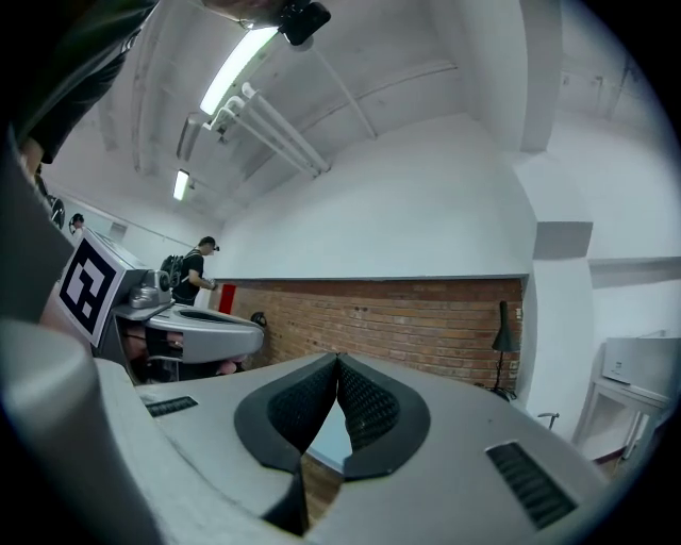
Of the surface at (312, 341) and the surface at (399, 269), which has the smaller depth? surface at (399, 269)
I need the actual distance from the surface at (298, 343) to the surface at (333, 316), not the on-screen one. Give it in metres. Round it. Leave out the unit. 0.5
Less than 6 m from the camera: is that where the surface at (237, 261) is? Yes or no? Yes.
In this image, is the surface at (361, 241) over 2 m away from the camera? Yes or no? No.
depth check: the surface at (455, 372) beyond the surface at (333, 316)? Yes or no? No.
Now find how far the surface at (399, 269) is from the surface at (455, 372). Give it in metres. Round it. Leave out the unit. 0.7
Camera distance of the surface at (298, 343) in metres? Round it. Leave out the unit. 1.5
